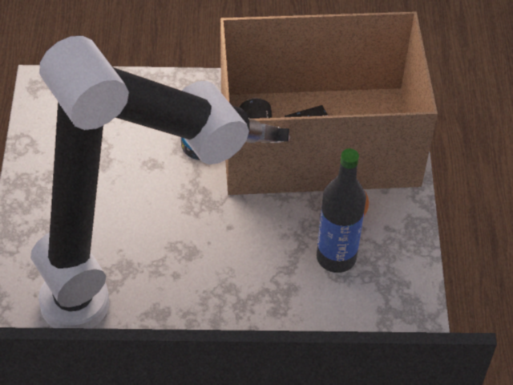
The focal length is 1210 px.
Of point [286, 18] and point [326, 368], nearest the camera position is point [326, 368].
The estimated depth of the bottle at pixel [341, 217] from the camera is 2.11 m.
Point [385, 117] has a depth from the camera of 2.20 m.
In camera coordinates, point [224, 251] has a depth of 2.27 m.
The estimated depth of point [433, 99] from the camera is 2.22 m.
